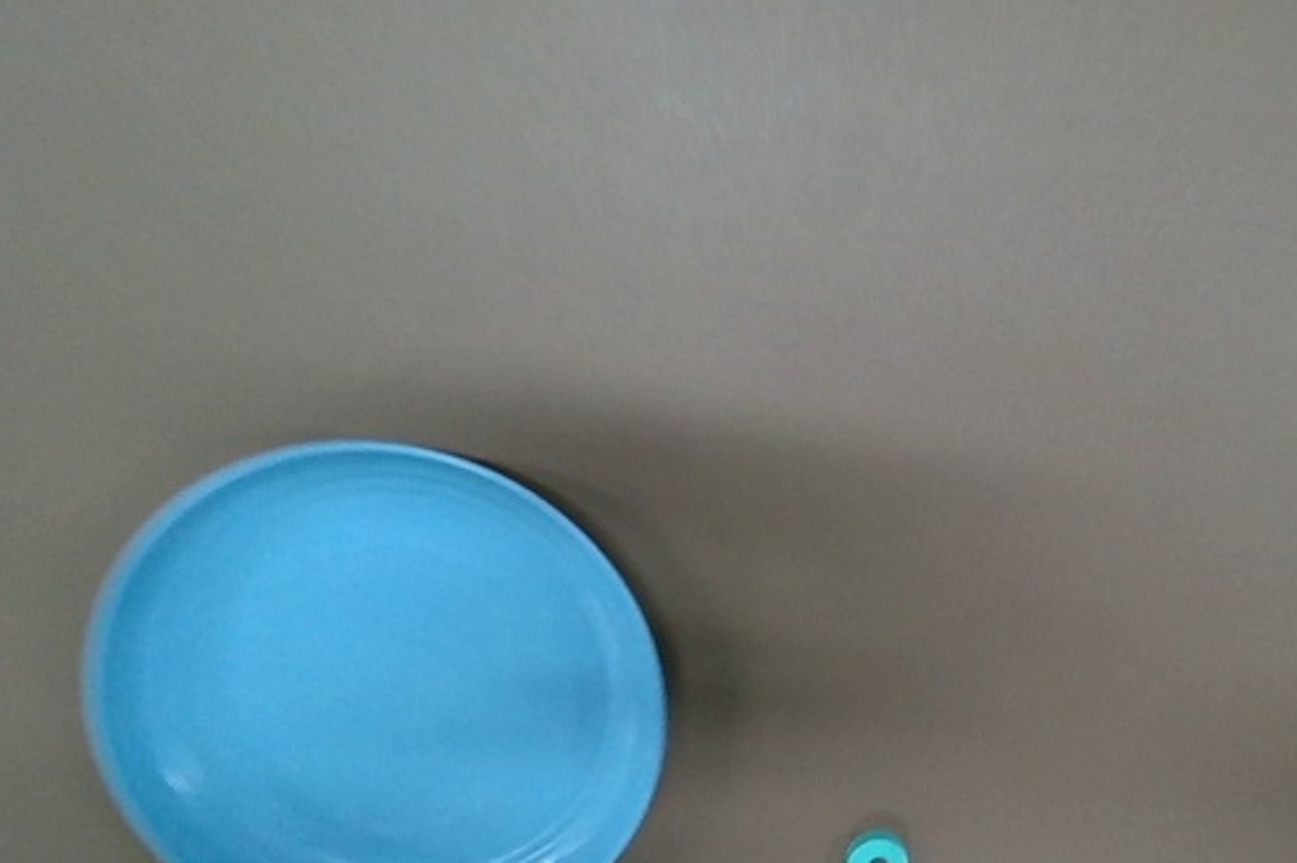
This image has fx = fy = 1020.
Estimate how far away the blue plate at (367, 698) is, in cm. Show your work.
Physical span ≈ 20.1 cm
Edge pixels: (82, 698), (666, 698)
Span in pixels = 666 - 82 = 584 px
Distance from the camera = focal length × physical span / span in pixels = 1020 × 20.1 / 584 = 35.1 cm
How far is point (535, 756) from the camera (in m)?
0.392
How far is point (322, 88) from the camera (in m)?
0.328
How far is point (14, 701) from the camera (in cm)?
37.7
